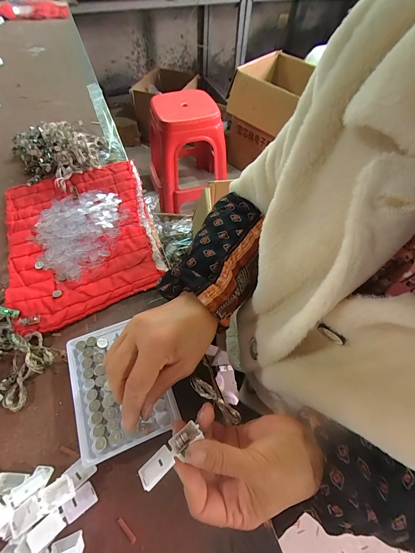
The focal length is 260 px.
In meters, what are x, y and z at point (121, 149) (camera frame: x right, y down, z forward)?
(-0.184, -0.269, 0.558)

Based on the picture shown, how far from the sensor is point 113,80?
2.001 meters

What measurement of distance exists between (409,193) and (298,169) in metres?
0.099

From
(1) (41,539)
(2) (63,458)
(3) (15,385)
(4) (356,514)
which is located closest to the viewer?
(4) (356,514)

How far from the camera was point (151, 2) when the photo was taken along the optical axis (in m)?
1.594

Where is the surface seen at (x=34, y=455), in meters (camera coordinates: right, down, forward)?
(-0.177, 0.183, 0.269)

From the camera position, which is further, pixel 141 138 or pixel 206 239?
pixel 141 138

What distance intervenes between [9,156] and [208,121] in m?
0.847

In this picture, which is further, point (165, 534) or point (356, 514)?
point (165, 534)

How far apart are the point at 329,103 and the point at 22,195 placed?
498mm

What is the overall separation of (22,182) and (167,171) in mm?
890

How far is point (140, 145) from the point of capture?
1.800m

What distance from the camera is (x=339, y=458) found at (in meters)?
0.213

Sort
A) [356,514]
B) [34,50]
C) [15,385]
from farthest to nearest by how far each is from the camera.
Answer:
[34,50], [15,385], [356,514]

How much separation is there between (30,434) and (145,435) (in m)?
0.130

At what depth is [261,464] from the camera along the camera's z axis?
206mm

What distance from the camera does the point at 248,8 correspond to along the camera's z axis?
144.9 centimetres

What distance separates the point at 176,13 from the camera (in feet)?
5.890

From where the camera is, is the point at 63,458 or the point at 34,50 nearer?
the point at 63,458

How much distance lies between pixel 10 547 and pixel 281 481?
24.2 cm

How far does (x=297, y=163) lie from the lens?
0.223m

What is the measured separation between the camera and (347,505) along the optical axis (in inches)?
7.88

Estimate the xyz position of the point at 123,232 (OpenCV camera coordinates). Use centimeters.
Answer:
(-13.7, -7.2, 42.6)
